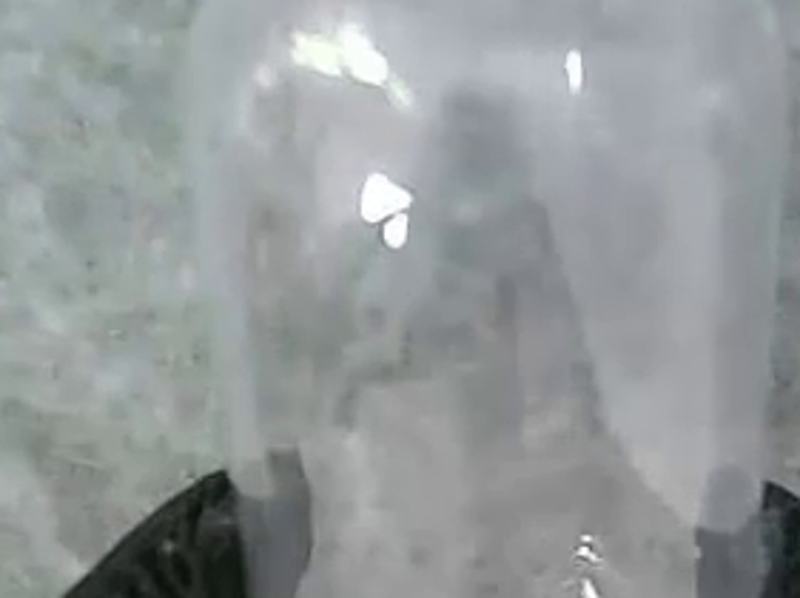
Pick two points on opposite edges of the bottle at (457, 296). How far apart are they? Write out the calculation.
True size ≈ 5.5 cm
Edge pixels: (212, 296), (772, 296)
Size in pixels = 772 − 212 = 560 px
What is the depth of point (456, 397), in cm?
12.5
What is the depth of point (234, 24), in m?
0.11
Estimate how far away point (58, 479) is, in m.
0.14
